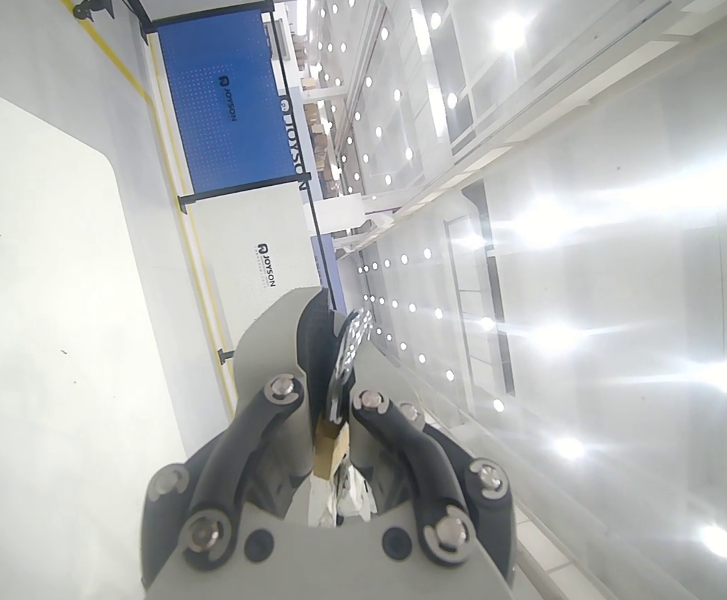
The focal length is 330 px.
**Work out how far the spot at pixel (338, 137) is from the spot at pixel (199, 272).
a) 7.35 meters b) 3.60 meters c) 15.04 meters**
a

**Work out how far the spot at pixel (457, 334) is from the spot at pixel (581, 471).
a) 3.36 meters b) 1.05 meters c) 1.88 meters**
a

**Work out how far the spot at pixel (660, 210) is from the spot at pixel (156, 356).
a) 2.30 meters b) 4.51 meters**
b

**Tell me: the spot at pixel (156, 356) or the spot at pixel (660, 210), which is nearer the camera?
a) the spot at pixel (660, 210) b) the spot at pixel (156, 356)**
b

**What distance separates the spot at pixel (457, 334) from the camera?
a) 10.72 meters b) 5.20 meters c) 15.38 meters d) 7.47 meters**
d

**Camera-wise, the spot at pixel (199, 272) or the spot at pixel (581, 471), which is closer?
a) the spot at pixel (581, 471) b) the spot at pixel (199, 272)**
b

